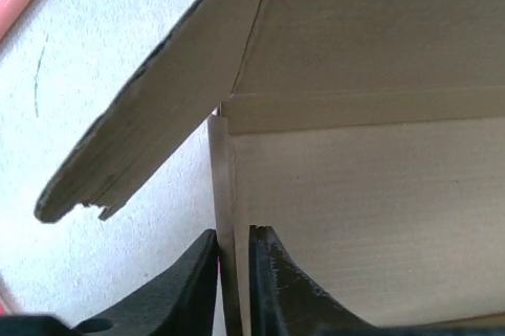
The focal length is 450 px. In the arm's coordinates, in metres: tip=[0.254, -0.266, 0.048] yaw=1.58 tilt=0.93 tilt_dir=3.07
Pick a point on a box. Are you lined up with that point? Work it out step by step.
Box: pixel (440, 56)
Spot straight below the gripper: (233, 228)
Offset right in the picture ≈ 0.050 m
Offset up in the picture ≈ 0.051 m
Picture right, in the arm's axes = (cos(yaw), sin(yaw)) = (cos(1.58), sin(1.58)) = (-0.009, 1.000)
Picture up, in the arm's axes = (-sin(yaw), cos(yaw)) = (-1.000, -0.009)
Move = offset right × picture right + offset up × picture up = 0.050 × (-0.009, 1.000) + 0.051 × (-1.000, -0.009) = (-0.051, 0.050) m
Goal = tip + move = (0.254, -0.266) + (-0.051, 0.050) = (0.203, -0.216) m
Distance to move = √((-0.051)² + 0.050²) = 0.071 m
Lined up (within 0.02 m)? 0.071 ≥ 0.02, so no
